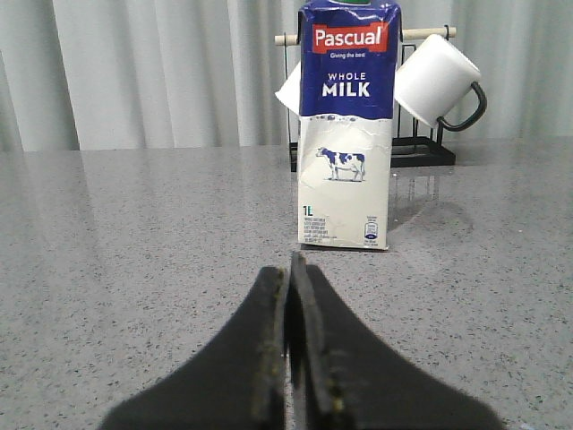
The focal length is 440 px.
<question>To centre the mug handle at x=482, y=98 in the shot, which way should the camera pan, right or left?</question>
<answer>right</answer>
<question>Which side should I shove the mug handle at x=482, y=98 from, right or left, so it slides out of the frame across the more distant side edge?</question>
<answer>right</answer>
